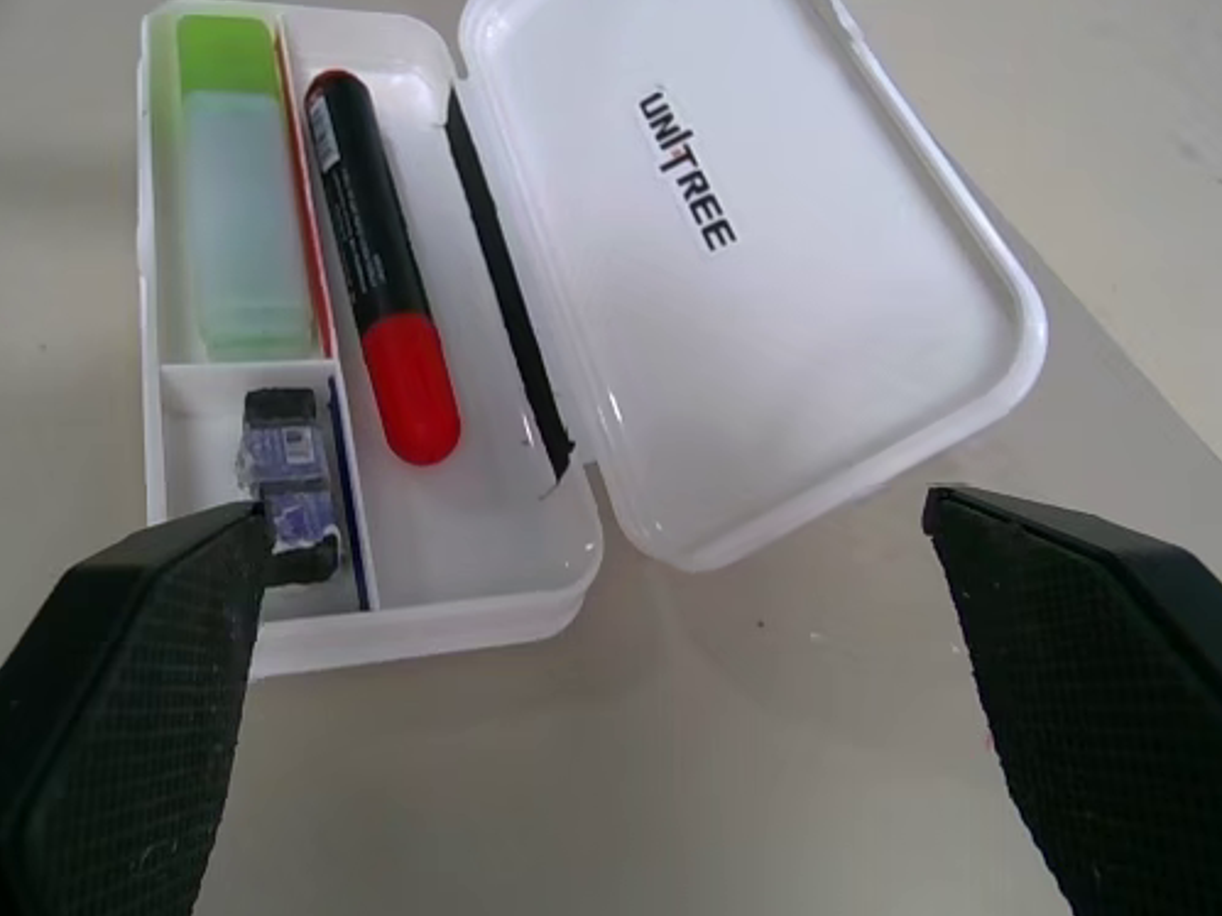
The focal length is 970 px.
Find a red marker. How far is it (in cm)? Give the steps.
Location: (373, 260)
Edge pixels: (344, 280), (415, 261)
Size in the image = √((415 − 344)² + (280 − 261)²) = 73 px
Physical size ≈ 1.7 cm
Distance = focal length × physical size ÷ size in the image = 970 × 1.7 ÷ 73 = 22.6 cm
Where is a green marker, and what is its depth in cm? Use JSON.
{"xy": [236, 180], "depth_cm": 24.4}
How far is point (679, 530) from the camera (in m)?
0.193
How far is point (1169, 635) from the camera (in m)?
0.067
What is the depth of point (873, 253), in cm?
18.0
